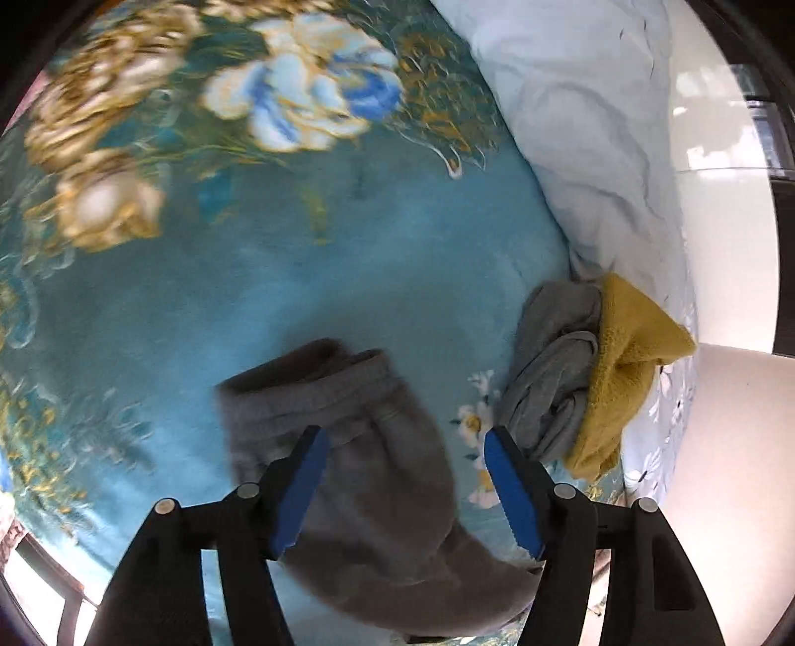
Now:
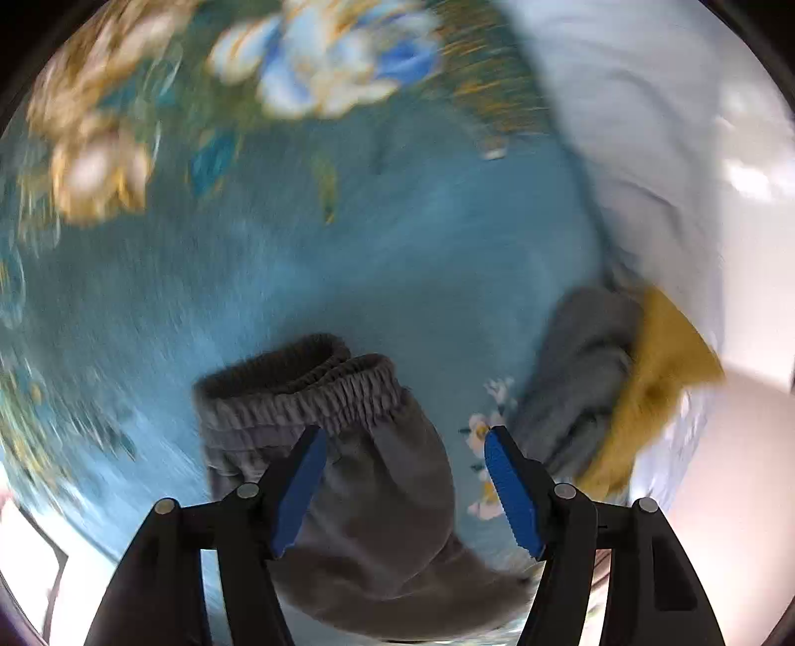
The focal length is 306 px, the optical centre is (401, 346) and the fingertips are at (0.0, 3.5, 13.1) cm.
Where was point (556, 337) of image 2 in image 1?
[528, 329]
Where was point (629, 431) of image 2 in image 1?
[607, 405]
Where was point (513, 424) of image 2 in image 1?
[499, 412]
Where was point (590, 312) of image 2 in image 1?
[556, 302]
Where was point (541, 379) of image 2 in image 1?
[518, 367]
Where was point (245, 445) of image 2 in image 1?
[267, 435]
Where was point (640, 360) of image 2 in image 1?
[607, 338]
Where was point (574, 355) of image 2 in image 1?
[546, 341]
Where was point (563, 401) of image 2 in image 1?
[540, 383]
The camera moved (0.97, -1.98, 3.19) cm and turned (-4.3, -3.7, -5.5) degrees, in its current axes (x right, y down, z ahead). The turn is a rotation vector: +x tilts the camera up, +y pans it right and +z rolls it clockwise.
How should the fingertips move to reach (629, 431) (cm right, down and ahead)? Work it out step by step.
Match in image 1: (607, 405)
Lens distortion: too large to triangulate
Depth ≈ 23.9 cm
Right of the camera ≈ 23.2 cm
Down from the camera ≈ 8.7 cm
From the fingertips = (right, down, depth) - fingertips = (23.2, 8.7, 23.9) - (0.0, 3.5, 13.1) = (23.2, 5.2, 10.8) cm
Between the fingers? no
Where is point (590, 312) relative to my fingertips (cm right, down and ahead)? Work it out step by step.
Match in image 1: (556, 302)
Lens distortion: too large to triangulate
Depth ≈ 25.8 cm
Right of the camera ≈ 18.6 cm
Down from the camera ≈ -3.3 cm
From the fingertips = (right, down, depth) - fingertips = (18.6, -3.3, 25.8) - (0.0, 3.5, 13.1) = (18.6, -6.8, 12.7) cm
Between the fingers? no
